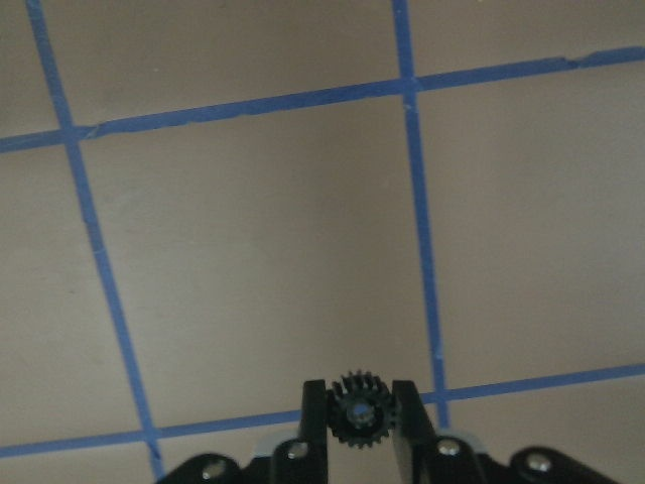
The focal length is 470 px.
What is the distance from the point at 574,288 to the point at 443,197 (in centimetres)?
12.5

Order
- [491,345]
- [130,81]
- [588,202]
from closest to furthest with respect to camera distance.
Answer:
[130,81], [588,202], [491,345]

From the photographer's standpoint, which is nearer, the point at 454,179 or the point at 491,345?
the point at 454,179

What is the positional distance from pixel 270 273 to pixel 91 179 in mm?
144

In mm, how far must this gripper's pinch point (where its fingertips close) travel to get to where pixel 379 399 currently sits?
13

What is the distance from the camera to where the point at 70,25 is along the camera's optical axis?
30.9 cm

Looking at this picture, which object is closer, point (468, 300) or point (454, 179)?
point (454, 179)

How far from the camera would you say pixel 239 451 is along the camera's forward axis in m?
0.39

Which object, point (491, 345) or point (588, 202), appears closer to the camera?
point (588, 202)

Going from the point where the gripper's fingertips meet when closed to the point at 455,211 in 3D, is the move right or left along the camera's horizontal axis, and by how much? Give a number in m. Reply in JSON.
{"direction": "right", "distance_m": 0.083}

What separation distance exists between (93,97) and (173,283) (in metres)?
0.14

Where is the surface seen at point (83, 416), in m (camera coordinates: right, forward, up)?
(-0.195, 0.378, -0.141)

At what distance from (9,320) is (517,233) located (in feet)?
1.28

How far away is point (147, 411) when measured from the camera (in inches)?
14.86

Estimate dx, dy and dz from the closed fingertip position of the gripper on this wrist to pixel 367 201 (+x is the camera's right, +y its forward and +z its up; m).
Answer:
(0.019, 0.177, 0.088)

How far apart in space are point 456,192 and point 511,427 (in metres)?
0.20

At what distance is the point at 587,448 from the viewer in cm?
38.8

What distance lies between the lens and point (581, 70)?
1.037ft

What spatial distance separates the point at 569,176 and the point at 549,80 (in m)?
0.07

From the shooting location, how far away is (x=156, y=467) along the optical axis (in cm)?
39.0

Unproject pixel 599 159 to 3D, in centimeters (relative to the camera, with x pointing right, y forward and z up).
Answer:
(19.5, 33.1, 5.9)

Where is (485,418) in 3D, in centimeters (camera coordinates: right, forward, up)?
(13.2, 38.1, -14.3)

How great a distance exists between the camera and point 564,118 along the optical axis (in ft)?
1.06

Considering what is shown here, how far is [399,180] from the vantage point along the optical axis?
1.095 feet

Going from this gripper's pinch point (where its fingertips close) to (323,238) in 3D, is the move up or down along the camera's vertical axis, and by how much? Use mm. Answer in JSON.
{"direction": "up", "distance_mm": 61}

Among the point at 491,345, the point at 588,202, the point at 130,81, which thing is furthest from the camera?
the point at 491,345

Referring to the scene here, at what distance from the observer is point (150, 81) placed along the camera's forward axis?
317mm
